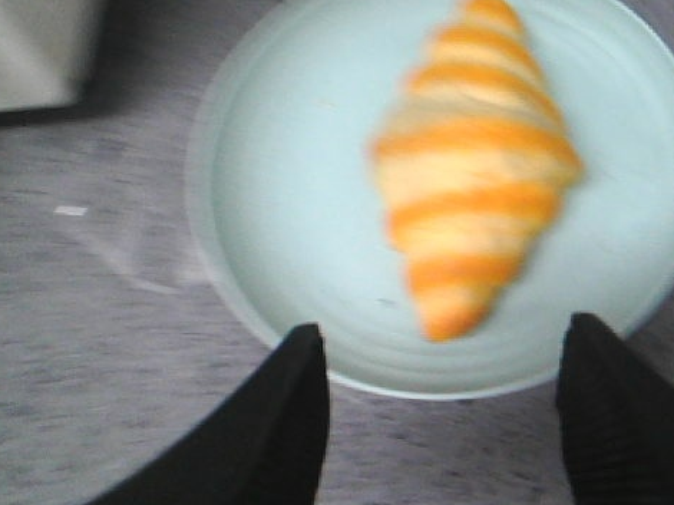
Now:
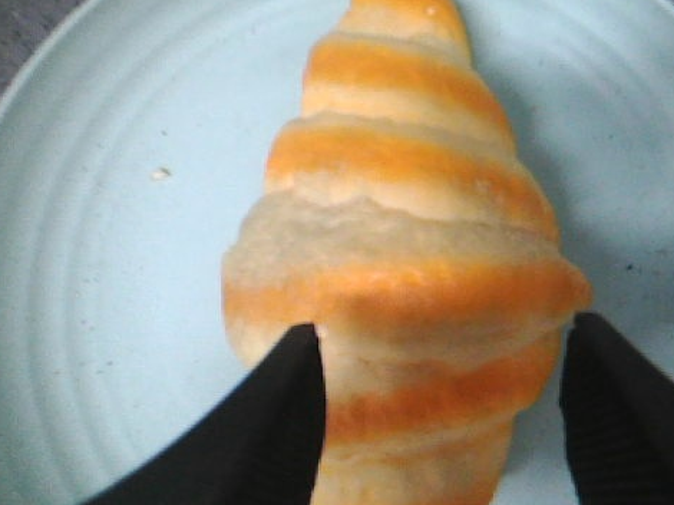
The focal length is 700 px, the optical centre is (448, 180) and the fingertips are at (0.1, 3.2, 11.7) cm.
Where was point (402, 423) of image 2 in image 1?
[472, 208]
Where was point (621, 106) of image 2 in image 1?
[613, 87]
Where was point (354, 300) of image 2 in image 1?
[457, 138]
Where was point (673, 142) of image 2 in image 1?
[641, 106]
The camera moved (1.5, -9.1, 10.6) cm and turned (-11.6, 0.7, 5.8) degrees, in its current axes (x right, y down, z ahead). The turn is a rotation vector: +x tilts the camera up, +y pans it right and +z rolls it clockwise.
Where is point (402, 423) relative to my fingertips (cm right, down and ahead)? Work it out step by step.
In image 1: (472, 208)
Lens distortion: small
Corrected for the turn = (472, 208) rotated by (11.6, -0.7, -5.8) degrees = (459, 63)
Shift in y = 63 - 423 = -360 px
Pixels from centre = 63 - 180 = -117 px
Depth = (focal length · move down - pixels from centre · move ahead) / shift = (700 · (-9.1) - (-117) · 10.6) / (-360) = (-6370 - (-1240.2)) / (-360) = -5129.8 / (-360) = 14.2 cm
Right of the camera = (x - centre x) · depth / focal length = (402 - 448) · 14.2 / 700 = -0.9 cm
Down from the camera = (y - centre y) · depth / focal length = (423 - 180) · 14.2 / 700 = 4.9 cm
From the fingertips = (right, down, depth) - fingertips = (-0.9, 4.9, 14.2) - (0.1, 3.2, 11.7) = (-1.0, 1.7, 2.5) cm
Is that point where the fingertips would close? no
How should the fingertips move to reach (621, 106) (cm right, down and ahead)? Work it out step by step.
In image 1: (613, 87)
Lens distortion: small
Corrected for the turn = (613, 87) rotated by (11.6, -0.7, -5.8) degrees = (594, -80)
Shift in y = -80 - 106 = -186 px
Pixels from centre = -80 - 180 = -260 px
Depth = (focal length · move down - pixels from centre · move ahead) / shift = (700 · (-9.1) - (-260) · 10.6) / (-186) = (-6370 - (-2756)) / (-186) = -3614 / (-186) = 19.4 cm
Right of the camera = (x - centre x) · depth / focal length = (621 - 448) · 19.4 / 700 = 4.8 cm
Down from the camera = (y - centre y) · depth / focal length = (106 - 180) · 19.4 / 700 = -2.1 cm
From the fingertips = (right, down, depth) - fingertips = (4.8, -2.1, 19.4) - (0.1, 3.2, 11.7) = (4.7, -5.3, 7.7) cm
Is that point where the fingertips would close? no
